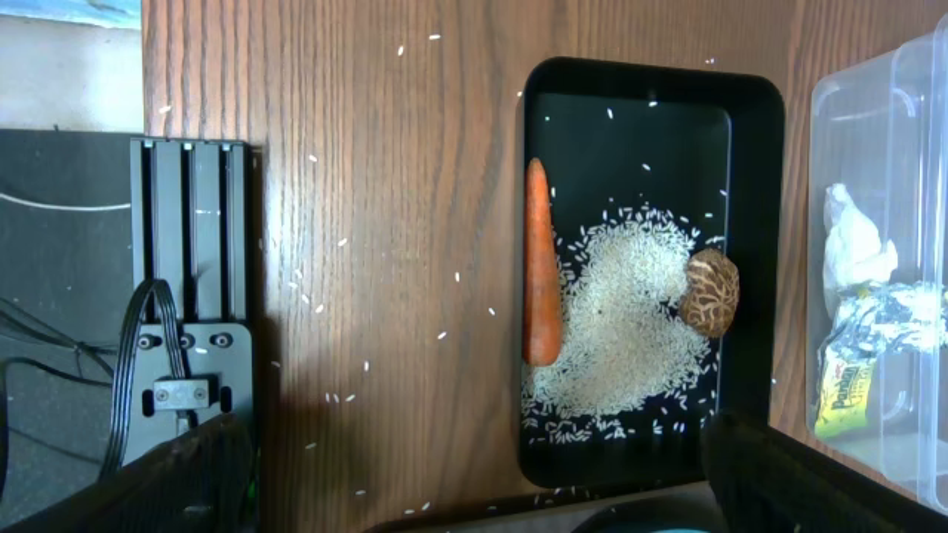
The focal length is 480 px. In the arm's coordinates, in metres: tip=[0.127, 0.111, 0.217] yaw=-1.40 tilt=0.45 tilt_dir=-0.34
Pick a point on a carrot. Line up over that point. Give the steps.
Carrot: at (541, 276)
Going straight down, the gripper lands at: (396, 295)
Offset right in the image ≈ 0.090 m
Offset up in the image ≈ 0.014 m
Image right, in the arm's axes = (cos(yaw), sin(yaw)) = (cos(-1.40), sin(-1.40)) = (0.170, -0.985)
Image up, in the arm's axes = (-sin(yaw), cos(yaw)) = (0.985, 0.170)
Move = offset right · image right + offset up · image up = 0.090 · (0.170, -0.985) + 0.014 · (0.985, 0.170) = (0.029, -0.086) m
Goal = tip + move = (0.127, 0.111) + (0.029, -0.086) = (0.156, 0.025) m
Length of the move = √(0.029² + (-0.086)²) = 0.091 m
Lined up already (within 0.02 m)? 0.091 ≥ 0.02, so no
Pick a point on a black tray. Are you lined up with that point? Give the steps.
Black tray: at (705, 135)
Going straight down, the gripper lands at: (396, 295)
Offset right in the image ≈ 0.224 m
Offset up in the image ≈ 0.116 m
Image right, in the arm's axes = (cos(yaw), sin(yaw)) = (cos(-1.40), sin(-1.40)) = (0.170, -0.985)
Image up, in the arm's axes = (-sin(yaw), cos(yaw)) = (0.985, 0.170)
Move = offset right · image right + offset up · image up = 0.224 · (0.170, -0.985) + 0.116 · (0.985, 0.170) = (0.152, -0.201) m
Goal = tip + move = (0.127, 0.111) + (0.152, -0.201) = (0.279, -0.090) m
Length of the move = √(0.152² + (-0.201)²) = 0.252 m
Lined up (within 0.02 m)? 0.252 ≥ 0.02, so no
